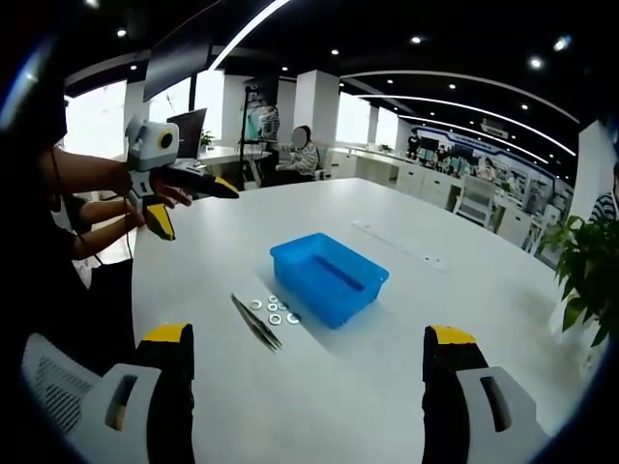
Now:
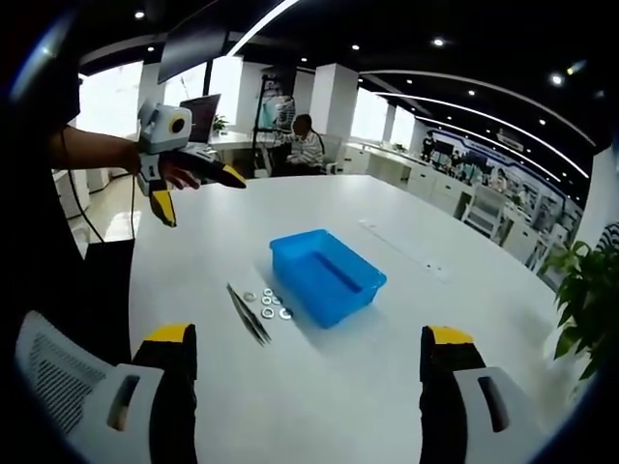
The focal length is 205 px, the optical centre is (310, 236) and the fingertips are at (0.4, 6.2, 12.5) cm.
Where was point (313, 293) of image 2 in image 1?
[319, 294]
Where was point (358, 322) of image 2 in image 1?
[364, 320]
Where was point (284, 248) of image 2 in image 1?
[285, 254]
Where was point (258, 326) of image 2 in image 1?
[268, 333]
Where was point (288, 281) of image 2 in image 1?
[292, 286]
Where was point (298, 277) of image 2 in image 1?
[301, 282]
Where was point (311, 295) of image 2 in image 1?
[317, 296]
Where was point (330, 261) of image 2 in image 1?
[331, 263]
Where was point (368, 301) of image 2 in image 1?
[373, 298]
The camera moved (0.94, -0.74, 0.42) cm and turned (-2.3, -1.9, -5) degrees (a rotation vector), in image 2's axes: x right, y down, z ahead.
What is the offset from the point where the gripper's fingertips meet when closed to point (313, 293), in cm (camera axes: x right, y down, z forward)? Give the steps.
Match in image 1: (319, 294)
Lens distortion: small
With the camera's turn undone = (319, 294) rotated by (2.3, 1.9, 5) degrees = (321, 286)
Parallax in x = 321 - 313 = 8 px, too small to triangulate
Depth: about 26.0 cm
Right of the camera: about 0.5 cm
Down from the camera: about 7.4 cm
Offset = (right, down, depth) - fingertips = (0.5, 7.4, 26.0) - (0.4, 6.2, 12.5) = (0.1, 1.2, 13.5) cm
Between the fingers? no
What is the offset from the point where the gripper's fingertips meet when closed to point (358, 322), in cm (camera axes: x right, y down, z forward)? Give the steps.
Match in image 1: (364, 320)
Lens distortion: small
With the camera's turn undone = (364, 320) rotated by (2.3, 1.9, 5) degrees = (363, 316)
Parallax in y = 316 - 322 = -6 px, too small to triangulate
Depth: about 28.3 cm
Right of the camera: about 7.2 cm
Down from the camera: about 12.9 cm
Offset = (right, down, depth) - fingertips = (7.2, 12.9, 28.3) - (0.4, 6.2, 12.5) = (6.8, 6.7, 15.8) cm
Between the fingers? no
